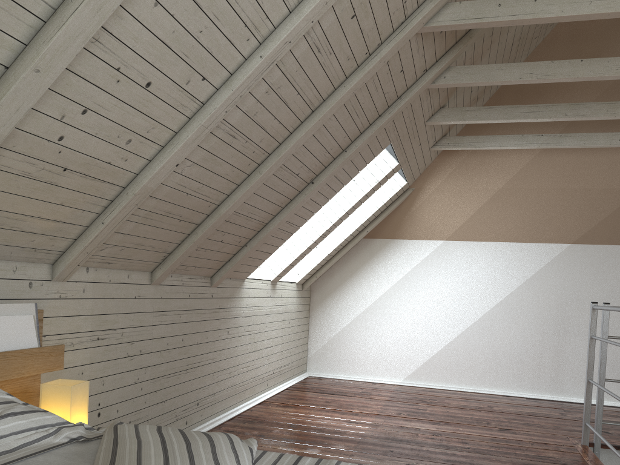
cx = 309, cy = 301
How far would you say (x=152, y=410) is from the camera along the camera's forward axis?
96.0 inches

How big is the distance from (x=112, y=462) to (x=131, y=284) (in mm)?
1399

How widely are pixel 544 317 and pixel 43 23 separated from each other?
13.9 feet

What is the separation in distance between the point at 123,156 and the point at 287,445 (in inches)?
67.6

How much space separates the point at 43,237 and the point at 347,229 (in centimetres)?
299

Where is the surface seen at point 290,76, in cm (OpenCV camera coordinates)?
(-7, -78, 183)

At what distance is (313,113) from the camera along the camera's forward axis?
85.0 inches

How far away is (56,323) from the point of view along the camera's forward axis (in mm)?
1821

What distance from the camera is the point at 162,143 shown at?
5.43 ft

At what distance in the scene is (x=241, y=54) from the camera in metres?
1.56

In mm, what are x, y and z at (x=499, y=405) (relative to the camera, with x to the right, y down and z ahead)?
(1447, 793, 4073)

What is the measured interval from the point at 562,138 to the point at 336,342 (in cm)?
246

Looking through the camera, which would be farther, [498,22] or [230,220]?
[230,220]

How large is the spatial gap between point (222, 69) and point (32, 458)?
3.77 ft

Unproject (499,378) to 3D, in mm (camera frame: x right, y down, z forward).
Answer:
(1616, 650, 4532)

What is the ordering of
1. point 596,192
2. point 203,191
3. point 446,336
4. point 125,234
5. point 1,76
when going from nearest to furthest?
point 1,76 → point 125,234 → point 203,191 → point 596,192 → point 446,336

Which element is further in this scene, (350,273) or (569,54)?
(350,273)

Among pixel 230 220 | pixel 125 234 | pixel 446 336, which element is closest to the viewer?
pixel 125 234

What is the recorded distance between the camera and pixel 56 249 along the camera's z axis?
1.73 meters

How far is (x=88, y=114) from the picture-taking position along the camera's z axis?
134 centimetres

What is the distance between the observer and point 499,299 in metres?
4.53

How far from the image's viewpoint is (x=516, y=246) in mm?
4487

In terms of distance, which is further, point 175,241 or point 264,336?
point 264,336
